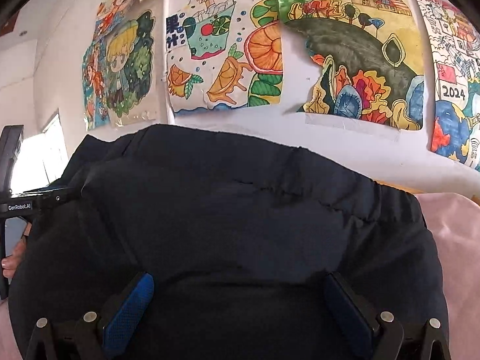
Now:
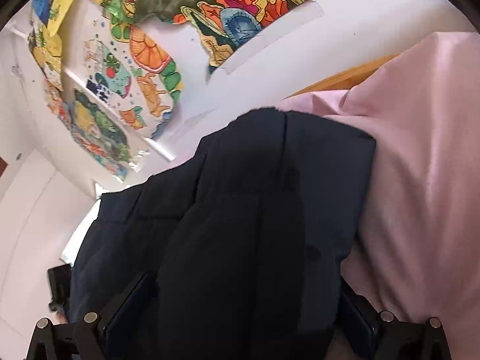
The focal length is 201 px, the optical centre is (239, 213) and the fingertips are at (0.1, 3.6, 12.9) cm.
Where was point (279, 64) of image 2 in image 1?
[346, 147]
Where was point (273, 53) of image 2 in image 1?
[349, 137]
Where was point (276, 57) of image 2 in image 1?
[349, 141]
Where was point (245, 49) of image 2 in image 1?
[335, 119]
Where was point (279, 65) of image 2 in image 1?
[345, 147]
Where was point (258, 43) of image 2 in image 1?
[347, 123]
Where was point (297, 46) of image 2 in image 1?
[366, 145]
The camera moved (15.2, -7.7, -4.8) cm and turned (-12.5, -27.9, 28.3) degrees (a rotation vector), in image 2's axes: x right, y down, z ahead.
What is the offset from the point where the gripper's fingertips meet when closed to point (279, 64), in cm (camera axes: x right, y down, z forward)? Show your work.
Match in image 1: (346, 147)
Lens distortion: too large to triangulate
Depth ≈ 20.5 cm
Right of the camera ≈ 5.3 cm
Down from the camera ≈ -19.4 cm
Offset = (right, down, depth) - fingertips = (5.3, -19.4, 20.5) - (0.1, 3.6, 12.9) = (5.2, -23.0, 7.6) cm
Would closing now pinch that exact spot? no
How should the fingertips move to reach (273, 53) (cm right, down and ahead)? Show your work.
Match in image 1: (349, 137)
Lens distortion: too large to triangulate
Depth ≈ 19.4 cm
Right of the camera ≈ 4.4 cm
Down from the camera ≈ -20.5 cm
Offset = (right, down, depth) - fingertips = (4.4, -20.5, 19.4) - (0.1, 3.6, 12.9) = (4.3, -24.1, 6.5) cm
Would closing now pinch that exact spot? no
